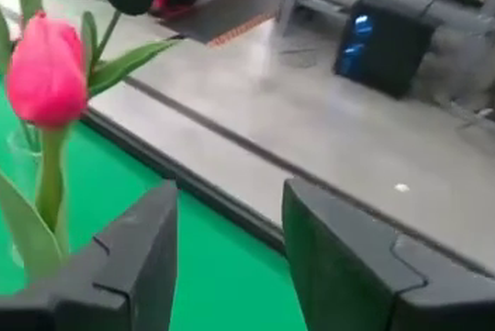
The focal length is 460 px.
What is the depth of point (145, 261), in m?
0.066
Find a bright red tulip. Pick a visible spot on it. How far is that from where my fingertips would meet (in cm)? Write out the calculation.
Where the fingertips would meet: at (234, 199), depth ≈ 10.9 cm
Bright red tulip: at (47, 71), depth ≈ 17.3 cm
Ahead = object depth - fingertip depth = 17.3 - 10.9 = 6.4 cm
Right of the fingertips ≈ -6.5 cm
Down from the fingertips ≈ -3.8 cm
Distance = √(ahead² + right² + down²) = √(6.4² + (-6.5)² + (-3.8)²) = 9.9 cm
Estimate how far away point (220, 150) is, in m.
2.041
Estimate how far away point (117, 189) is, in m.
0.552
